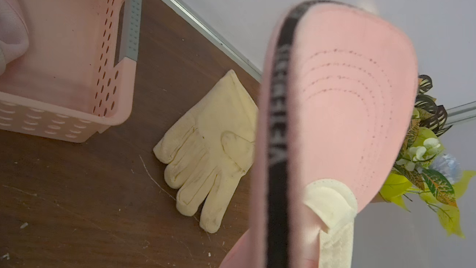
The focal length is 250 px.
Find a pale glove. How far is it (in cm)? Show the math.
Location: (206, 146)
Edge pixels: (182, 116), (241, 177)
Span in the image = sqrt((241 - 182)^2 + (177 - 116)^2) = 85 px
Actual span ≈ 13.0 cm
Distance = focal length * actual span / span in the image = 250 * 13.0 / 85 = 38.2 cm
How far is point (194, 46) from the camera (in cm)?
41.1
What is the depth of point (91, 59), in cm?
27.5
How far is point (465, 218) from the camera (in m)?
0.526
